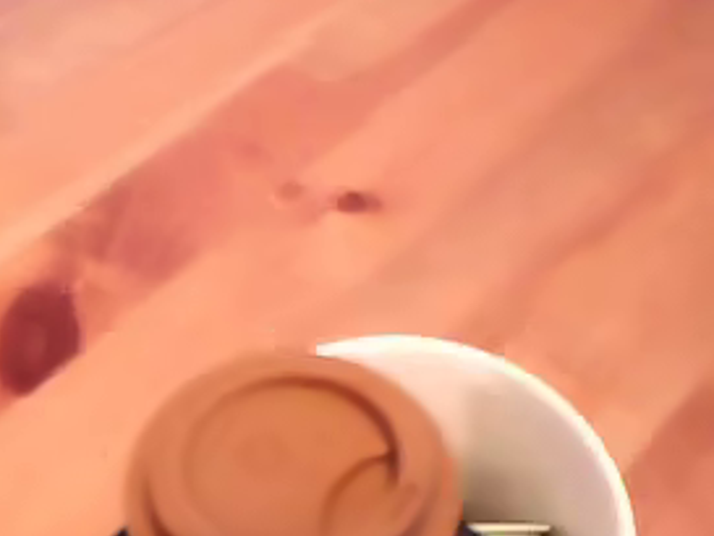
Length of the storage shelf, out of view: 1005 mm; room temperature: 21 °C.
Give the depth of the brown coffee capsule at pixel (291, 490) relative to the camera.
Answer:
about 4.2 inches
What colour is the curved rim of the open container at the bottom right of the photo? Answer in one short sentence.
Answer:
The rim of the container is white.
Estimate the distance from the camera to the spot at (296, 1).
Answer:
about 18.2 inches
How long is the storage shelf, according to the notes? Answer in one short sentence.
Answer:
The storage shelf is 1005 mm long.
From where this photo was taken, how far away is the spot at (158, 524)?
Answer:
about 4.1 inches
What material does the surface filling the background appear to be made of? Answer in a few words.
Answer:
Wood with visible knots
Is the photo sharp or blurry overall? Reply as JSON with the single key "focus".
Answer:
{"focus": "blurry"}
